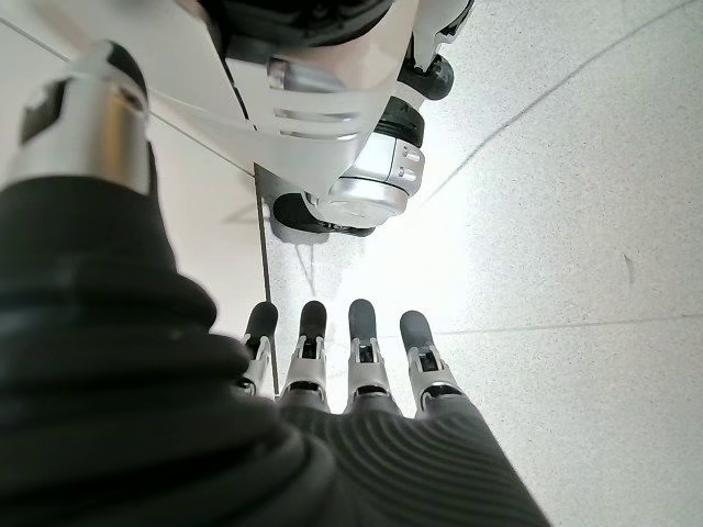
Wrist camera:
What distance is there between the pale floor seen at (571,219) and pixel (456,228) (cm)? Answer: About 18.2 cm.
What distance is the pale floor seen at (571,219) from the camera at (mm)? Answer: About 587 mm.
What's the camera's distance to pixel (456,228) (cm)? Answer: Around 60.6 cm.
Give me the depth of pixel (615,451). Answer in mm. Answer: It's 567 mm away.
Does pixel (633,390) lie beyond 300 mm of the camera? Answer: yes
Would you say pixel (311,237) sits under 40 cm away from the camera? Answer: no
